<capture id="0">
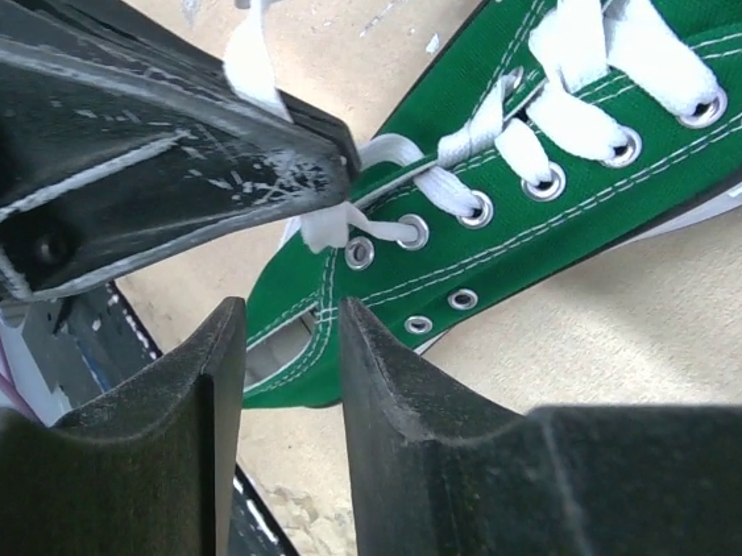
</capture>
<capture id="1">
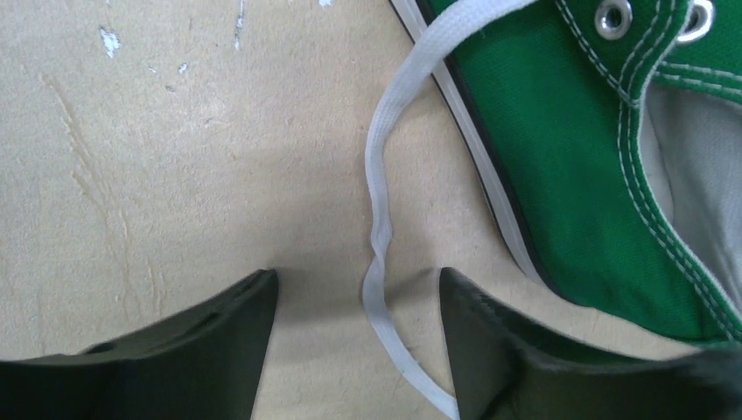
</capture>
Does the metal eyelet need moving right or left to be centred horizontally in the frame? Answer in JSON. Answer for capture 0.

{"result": "left"}

